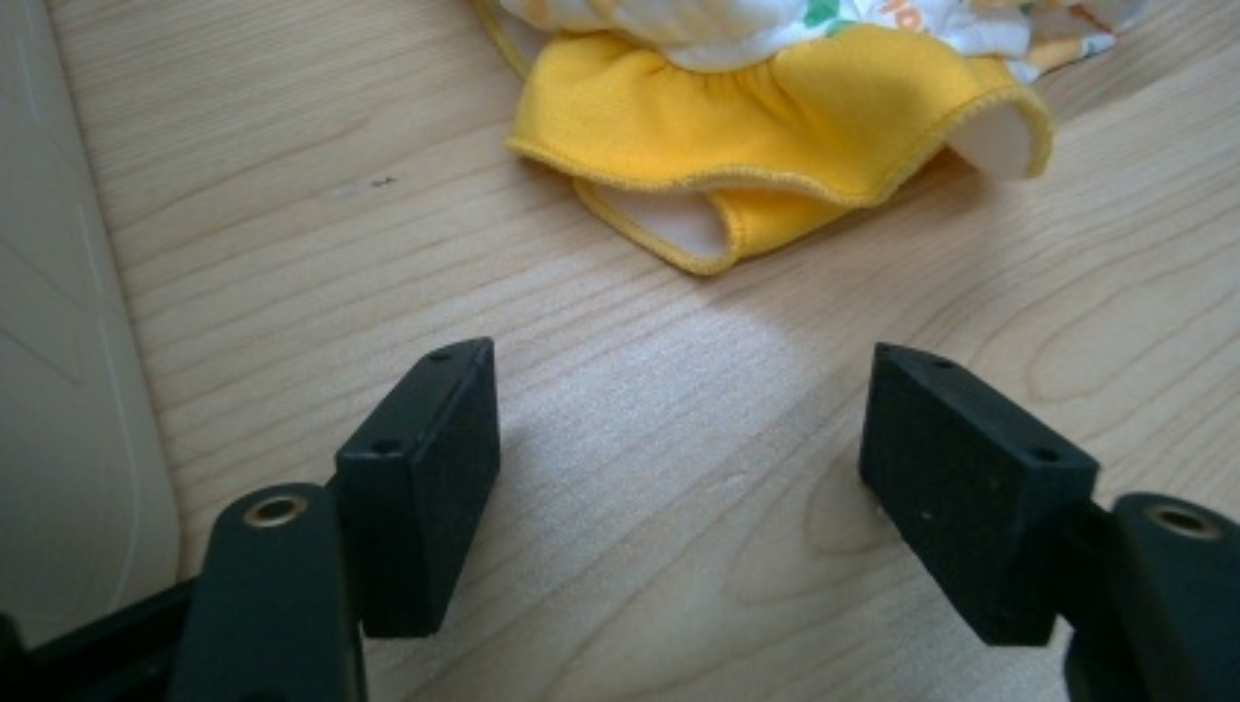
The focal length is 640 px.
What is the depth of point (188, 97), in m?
0.151
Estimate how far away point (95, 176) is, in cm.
13.8
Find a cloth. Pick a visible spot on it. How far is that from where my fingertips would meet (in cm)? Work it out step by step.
Where the fingertips would meet: pixel (674, 393), depth ≈ 11.4 cm
Cloth: pixel (720, 156), depth ≈ 12.3 cm
Ahead = object depth - fingertip depth = 12.3 - 11.4 = 0.9 cm
Right of the fingertips ≈ 1.0 cm
Down from the fingertips ≈ -4.5 cm
Distance = √(ahead² + right² + down²) = √(0.9² + 1.0² + (-4.5)²) = 4.7 cm
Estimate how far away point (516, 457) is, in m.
0.107
